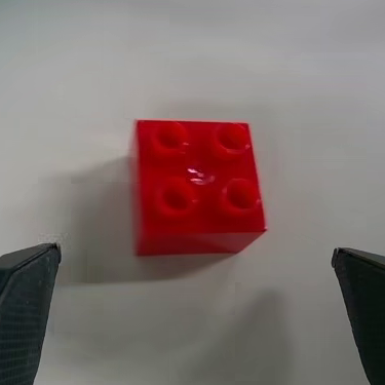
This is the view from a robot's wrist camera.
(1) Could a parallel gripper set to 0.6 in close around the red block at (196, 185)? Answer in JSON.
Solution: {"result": false}
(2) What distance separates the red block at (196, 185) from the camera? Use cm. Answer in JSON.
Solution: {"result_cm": 9.8}
